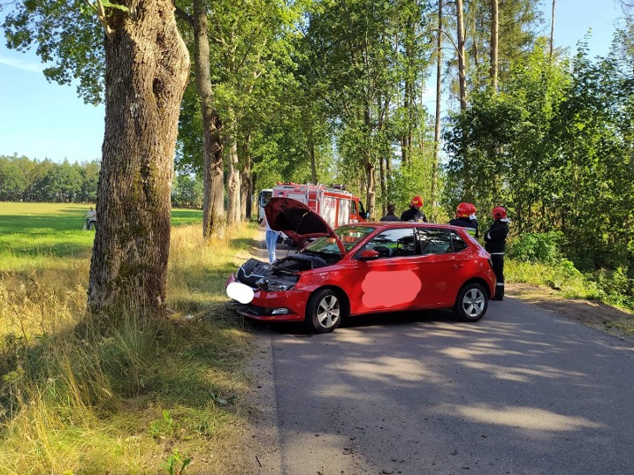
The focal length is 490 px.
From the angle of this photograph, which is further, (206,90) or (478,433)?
(206,90)

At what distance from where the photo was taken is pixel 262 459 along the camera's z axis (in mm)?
3492

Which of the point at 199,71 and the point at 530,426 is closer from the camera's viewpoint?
the point at 530,426

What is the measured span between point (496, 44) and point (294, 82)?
8.00 m

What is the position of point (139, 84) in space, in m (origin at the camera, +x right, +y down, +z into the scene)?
(-2.03, -1.76, 5.68)

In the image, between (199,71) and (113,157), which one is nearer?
(113,157)

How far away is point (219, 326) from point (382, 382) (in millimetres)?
2725

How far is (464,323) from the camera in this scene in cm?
803

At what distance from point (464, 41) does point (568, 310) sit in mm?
14534

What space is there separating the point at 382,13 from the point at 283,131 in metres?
8.24

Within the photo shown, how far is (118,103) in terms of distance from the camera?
5.69 metres

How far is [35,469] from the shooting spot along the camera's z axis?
2781 millimetres

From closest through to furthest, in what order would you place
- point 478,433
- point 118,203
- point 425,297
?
point 478,433 < point 118,203 < point 425,297

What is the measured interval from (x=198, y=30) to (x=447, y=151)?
9.49 m

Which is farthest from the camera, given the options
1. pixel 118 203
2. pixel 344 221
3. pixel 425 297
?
pixel 344 221

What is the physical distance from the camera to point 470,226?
10351 millimetres

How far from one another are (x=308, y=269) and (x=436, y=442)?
3.80 metres

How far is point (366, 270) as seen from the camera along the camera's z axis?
7.22 meters

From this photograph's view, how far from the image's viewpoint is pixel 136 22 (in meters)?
5.68

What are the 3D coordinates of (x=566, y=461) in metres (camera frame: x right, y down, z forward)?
(1.84, 1.65, 3.49)

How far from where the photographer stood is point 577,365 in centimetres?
586

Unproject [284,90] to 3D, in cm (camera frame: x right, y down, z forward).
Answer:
(-131, -594, 1984)

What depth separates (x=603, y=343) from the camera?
7110 mm
